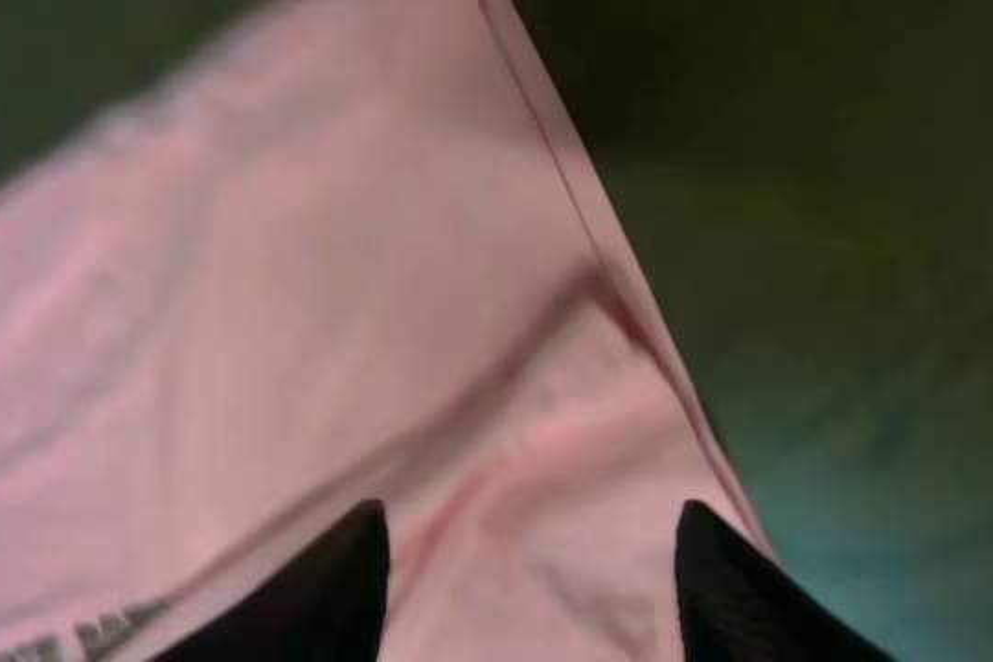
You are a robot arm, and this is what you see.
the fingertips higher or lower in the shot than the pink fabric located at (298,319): lower
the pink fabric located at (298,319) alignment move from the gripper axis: 10 cm to the left, then 3 cm down
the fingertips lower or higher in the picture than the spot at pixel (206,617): higher
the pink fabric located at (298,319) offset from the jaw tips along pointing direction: 16 cm
